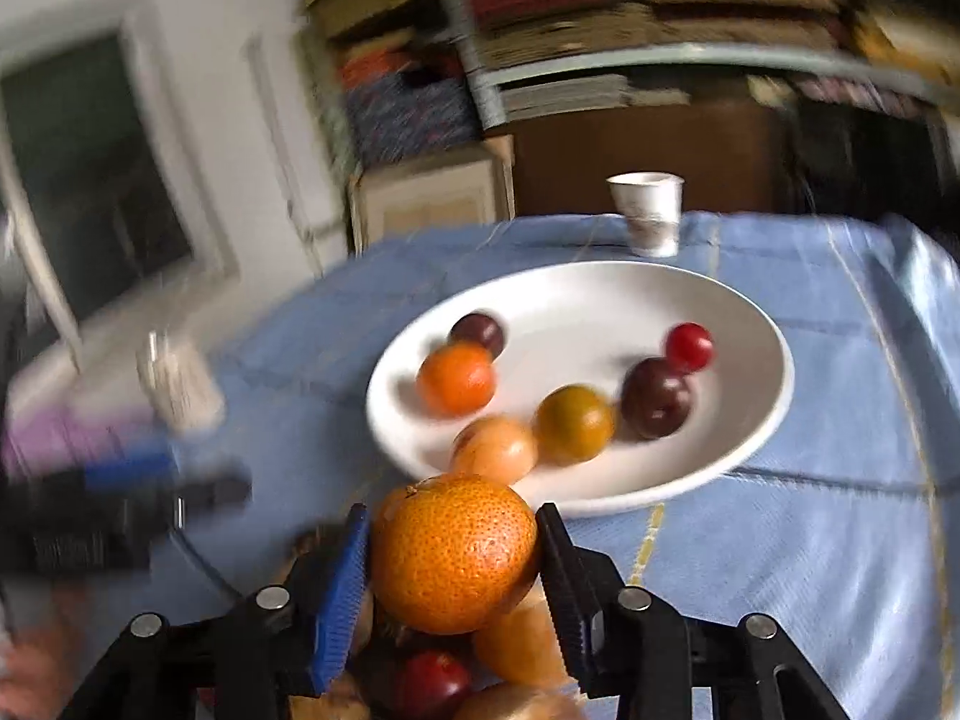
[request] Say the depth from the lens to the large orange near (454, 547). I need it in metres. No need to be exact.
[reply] Approximately 0.10m.
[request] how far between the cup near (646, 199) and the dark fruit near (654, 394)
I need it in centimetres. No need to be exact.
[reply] Somewhere around 30cm.
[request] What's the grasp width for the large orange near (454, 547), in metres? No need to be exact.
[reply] That'd be about 0.04m.
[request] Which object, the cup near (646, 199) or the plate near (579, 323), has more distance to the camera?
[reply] The cup, I'd say.
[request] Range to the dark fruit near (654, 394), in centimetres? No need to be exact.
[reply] Roughly 20cm from the viewpoint.
